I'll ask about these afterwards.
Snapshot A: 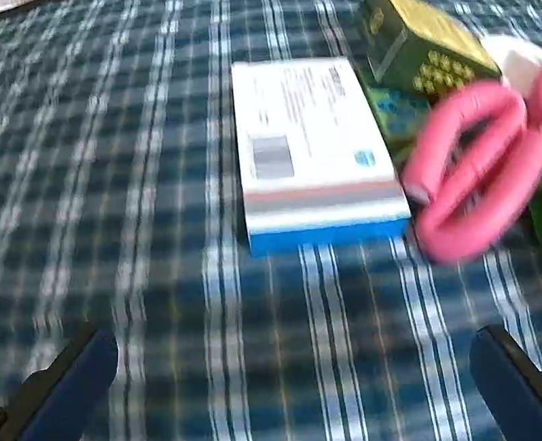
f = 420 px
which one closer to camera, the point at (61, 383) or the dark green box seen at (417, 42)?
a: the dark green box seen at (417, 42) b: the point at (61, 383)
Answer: b
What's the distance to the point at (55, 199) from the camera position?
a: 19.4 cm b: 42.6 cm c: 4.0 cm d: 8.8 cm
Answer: a
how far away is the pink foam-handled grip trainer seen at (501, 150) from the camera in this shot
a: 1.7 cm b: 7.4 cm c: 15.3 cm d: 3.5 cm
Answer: c
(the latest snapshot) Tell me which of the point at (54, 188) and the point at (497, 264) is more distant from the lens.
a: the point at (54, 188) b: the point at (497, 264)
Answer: a
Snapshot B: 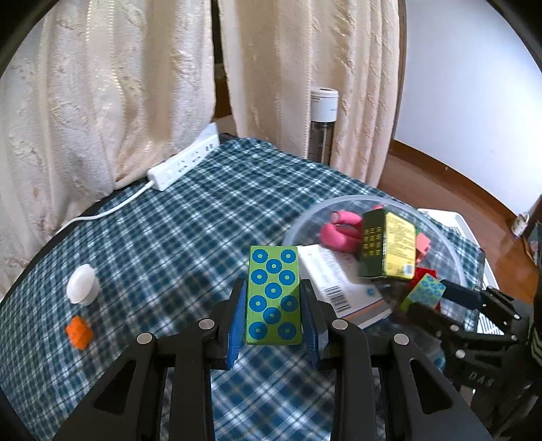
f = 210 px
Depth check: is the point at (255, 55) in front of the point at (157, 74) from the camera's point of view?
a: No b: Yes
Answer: a
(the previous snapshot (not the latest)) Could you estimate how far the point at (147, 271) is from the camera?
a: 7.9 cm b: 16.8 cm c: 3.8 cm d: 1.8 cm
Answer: b
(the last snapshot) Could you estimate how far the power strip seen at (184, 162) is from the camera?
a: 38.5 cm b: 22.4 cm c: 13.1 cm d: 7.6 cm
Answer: a
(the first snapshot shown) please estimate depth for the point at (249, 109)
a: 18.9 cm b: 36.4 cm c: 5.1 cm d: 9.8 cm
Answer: a
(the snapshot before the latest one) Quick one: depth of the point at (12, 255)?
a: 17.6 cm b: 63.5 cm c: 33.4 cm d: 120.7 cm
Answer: a
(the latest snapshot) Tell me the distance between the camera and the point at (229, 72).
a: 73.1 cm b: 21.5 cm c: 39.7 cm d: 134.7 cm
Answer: c
